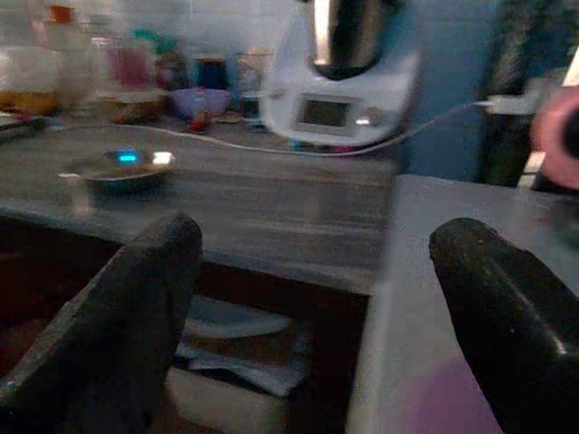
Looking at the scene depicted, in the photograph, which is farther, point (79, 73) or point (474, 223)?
point (79, 73)

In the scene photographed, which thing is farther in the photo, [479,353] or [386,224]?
[386,224]

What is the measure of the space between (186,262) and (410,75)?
0.64 metres

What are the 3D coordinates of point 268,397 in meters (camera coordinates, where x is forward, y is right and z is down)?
(0.718, -0.040, 0.367)

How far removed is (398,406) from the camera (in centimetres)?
21.4

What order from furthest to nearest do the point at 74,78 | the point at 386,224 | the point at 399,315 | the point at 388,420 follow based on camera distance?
the point at 74,78 → the point at 386,224 → the point at 399,315 → the point at 388,420

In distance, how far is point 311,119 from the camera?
65.8 centimetres

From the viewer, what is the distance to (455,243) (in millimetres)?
87

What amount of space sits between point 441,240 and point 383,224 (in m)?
0.34

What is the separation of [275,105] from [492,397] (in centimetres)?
66.7

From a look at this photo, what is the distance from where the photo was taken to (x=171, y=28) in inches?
36.44

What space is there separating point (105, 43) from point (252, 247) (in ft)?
2.53

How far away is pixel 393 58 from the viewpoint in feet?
2.11

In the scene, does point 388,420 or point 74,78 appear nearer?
point 388,420

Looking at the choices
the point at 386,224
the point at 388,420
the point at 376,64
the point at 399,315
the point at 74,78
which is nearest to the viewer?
the point at 388,420

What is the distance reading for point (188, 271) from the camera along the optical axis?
0.287 ft

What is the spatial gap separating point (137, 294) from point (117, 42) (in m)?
1.00

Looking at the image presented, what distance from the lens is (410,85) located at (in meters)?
0.62

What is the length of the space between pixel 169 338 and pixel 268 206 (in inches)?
15.12

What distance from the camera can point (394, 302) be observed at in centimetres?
30.4

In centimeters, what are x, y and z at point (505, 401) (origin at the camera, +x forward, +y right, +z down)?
(6.8, 4.1, 3.6)

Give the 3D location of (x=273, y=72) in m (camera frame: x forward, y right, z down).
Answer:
(0.713, -0.029, -0.272)

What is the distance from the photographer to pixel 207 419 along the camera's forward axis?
0.83 metres
